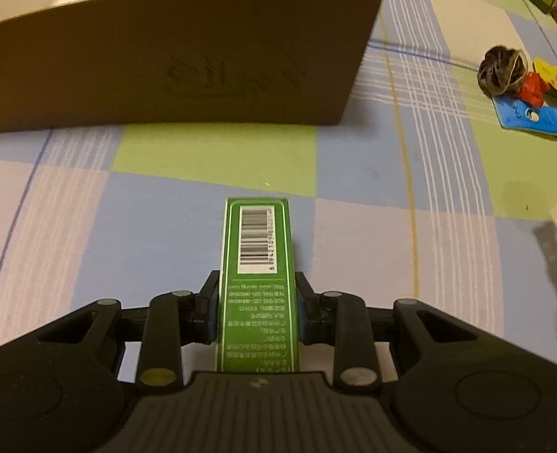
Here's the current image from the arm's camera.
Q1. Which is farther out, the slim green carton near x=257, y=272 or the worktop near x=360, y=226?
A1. The worktop

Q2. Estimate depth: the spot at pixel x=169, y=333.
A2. ~7.9cm

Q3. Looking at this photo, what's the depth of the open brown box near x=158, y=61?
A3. ~17.5cm

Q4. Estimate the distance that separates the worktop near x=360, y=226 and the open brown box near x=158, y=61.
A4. ~16.2cm

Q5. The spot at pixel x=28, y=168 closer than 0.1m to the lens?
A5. No

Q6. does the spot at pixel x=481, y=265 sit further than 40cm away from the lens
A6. No

